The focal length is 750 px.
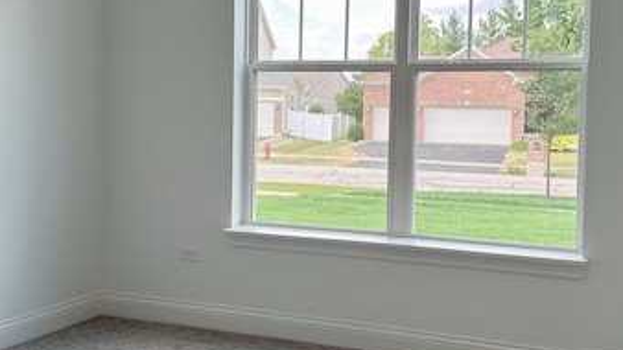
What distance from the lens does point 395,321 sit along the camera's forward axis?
3925 millimetres

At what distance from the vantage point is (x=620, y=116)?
340 centimetres

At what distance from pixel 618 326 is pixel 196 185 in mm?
2351

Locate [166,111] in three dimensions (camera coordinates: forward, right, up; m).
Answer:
(4.40, -0.85, 0.37)

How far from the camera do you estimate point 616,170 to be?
11.2 feet

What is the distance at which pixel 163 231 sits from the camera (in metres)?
4.48

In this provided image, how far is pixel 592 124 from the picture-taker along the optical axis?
3457 millimetres

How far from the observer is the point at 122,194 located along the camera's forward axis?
4.56 metres

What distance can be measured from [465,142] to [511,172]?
0.28 m

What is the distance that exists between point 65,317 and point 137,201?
772mm

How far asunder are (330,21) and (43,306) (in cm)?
225

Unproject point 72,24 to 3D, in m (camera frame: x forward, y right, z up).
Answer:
(4.31, -1.37, 0.86)

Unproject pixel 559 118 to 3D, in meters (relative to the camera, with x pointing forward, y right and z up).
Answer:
(3.65, 1.21, 0.28)

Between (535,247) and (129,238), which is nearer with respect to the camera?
(535,247)

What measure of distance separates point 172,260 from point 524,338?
2.04 meters

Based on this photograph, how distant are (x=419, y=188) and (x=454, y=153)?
27 centimetres

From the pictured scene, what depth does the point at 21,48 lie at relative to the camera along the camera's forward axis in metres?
3.98

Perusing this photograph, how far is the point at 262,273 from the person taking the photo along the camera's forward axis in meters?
4.22

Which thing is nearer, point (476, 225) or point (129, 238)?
point (476, 225)

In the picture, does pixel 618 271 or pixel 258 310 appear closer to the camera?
pixel 618 271

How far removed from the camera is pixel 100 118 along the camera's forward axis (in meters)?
4.55
